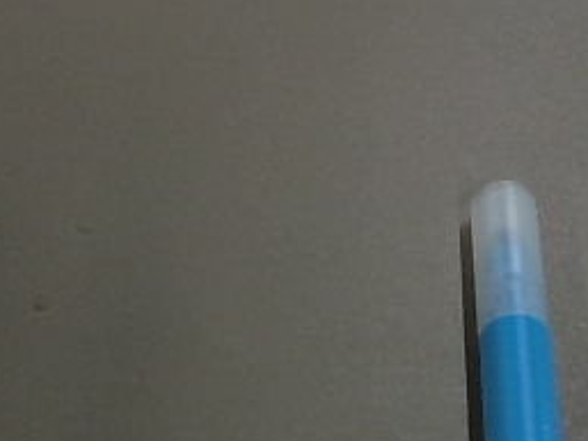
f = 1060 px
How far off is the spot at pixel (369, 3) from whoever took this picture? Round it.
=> 12 in
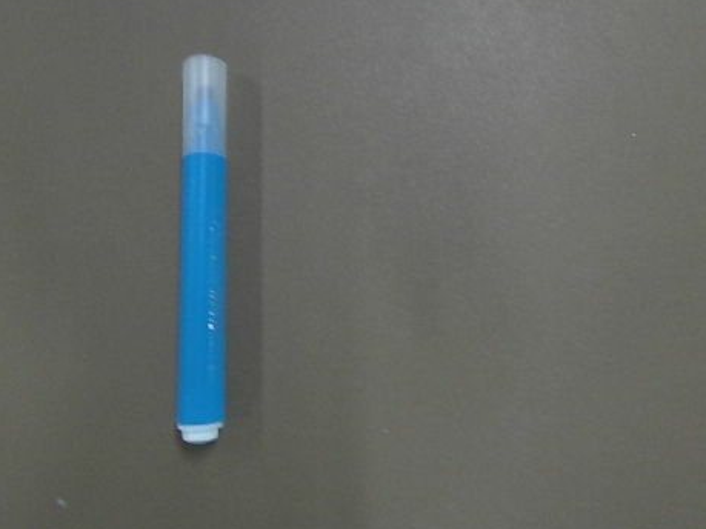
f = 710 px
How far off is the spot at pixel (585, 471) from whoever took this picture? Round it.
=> 10 in
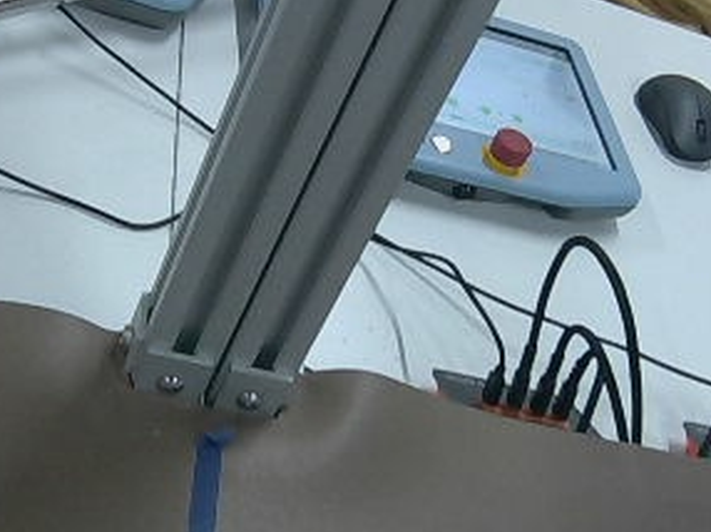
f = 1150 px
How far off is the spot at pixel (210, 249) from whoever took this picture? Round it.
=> 16 in
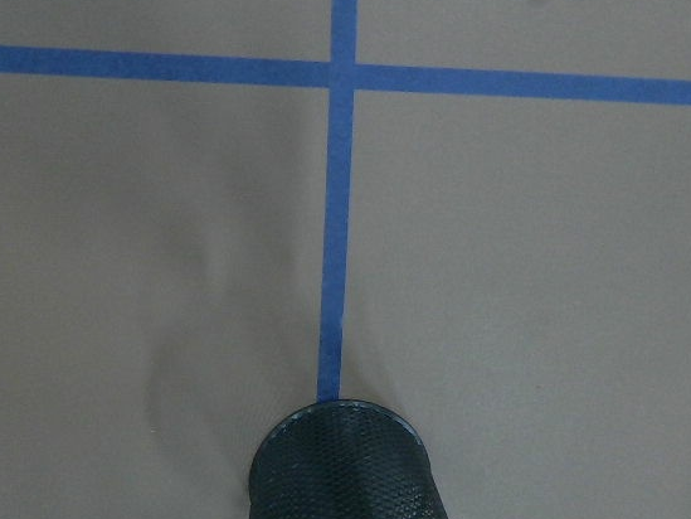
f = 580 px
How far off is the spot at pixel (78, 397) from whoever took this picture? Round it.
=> 10 in
